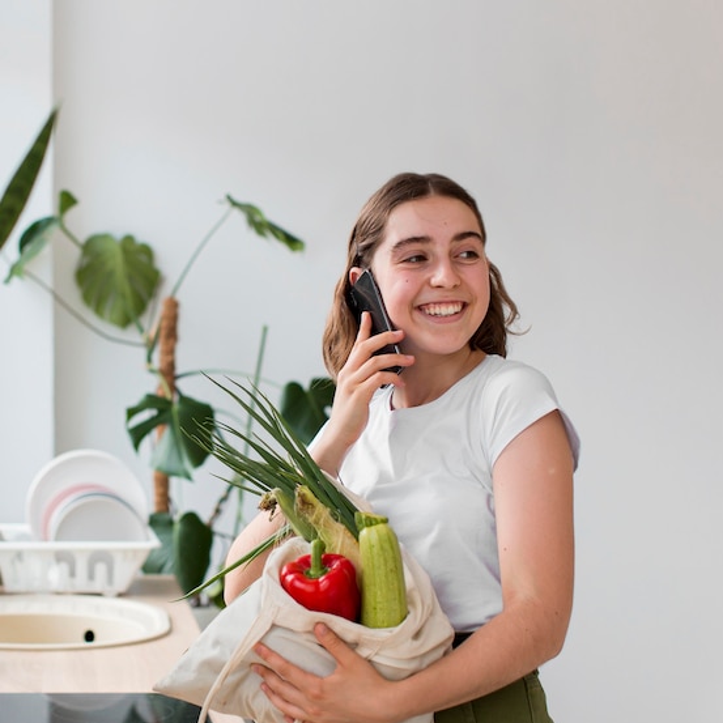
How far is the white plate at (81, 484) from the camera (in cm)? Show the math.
Endpoints: (26, 502), (147, 503)
Real size ~ 27.8 cm
Apparent size = sqrt((147 - 26)**2 + (503 - 502)**2) = 121 px
Focal length ~ 1130 px
Distance from the camera = focal length * real size / apparent size = 1130 * 27.8 / 121 = 259.6 cm
